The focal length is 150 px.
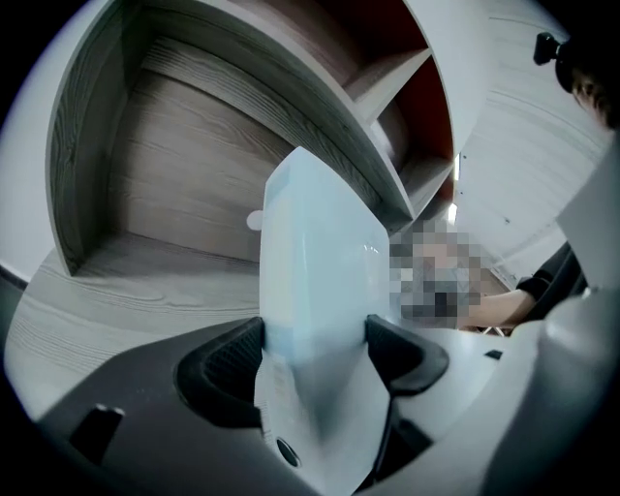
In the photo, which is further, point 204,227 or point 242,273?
point 242,273

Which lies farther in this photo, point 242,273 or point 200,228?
point 242,273

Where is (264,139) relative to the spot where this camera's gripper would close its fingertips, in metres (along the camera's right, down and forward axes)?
(-0.090, -0.241, 0.101)

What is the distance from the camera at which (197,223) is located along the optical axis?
0.798ft

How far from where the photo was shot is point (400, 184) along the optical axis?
0.772ft

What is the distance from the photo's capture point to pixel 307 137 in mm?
224

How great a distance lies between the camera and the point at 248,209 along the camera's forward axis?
0.281 m

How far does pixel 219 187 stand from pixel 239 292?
204mm

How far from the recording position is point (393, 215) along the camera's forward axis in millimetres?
392

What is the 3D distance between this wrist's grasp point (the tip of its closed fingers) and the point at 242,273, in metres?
0.264

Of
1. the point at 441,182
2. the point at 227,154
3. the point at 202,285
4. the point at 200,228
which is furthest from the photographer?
the point at 441,182

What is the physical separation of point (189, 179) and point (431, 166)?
587 millimetres

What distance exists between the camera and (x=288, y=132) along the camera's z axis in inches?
8.16

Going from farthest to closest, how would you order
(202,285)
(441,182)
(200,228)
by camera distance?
(441,182), (200,228), (202,285)

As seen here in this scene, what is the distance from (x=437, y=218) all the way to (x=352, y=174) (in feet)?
1.531

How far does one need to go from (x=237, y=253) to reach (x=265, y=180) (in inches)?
7.23

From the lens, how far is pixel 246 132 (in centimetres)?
19.1

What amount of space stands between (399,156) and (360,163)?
218 millimetres

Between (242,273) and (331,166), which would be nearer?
(331,166)

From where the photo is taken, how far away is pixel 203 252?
28.3cm

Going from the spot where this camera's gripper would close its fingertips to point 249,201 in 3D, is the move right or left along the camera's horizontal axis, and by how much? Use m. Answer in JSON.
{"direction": "left", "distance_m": 0.135}

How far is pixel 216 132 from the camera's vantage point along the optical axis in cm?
16.9

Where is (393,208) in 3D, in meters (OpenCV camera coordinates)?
(0.241, -0.116, 0.396)

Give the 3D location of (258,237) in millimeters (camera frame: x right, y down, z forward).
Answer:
(-129, -24, 333)

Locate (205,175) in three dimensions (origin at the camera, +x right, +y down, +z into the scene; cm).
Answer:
(-18.4, -12.4, 20.4)

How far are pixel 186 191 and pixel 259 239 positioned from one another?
0.604 ft
